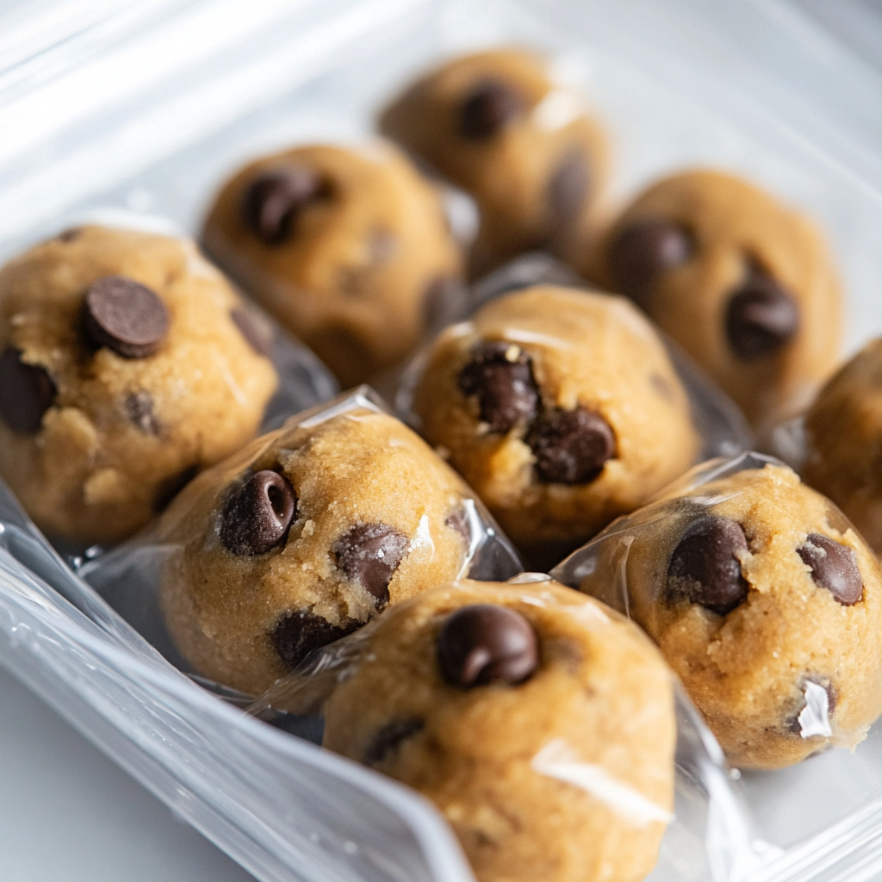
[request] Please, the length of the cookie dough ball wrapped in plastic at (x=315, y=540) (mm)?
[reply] 36 millimeters
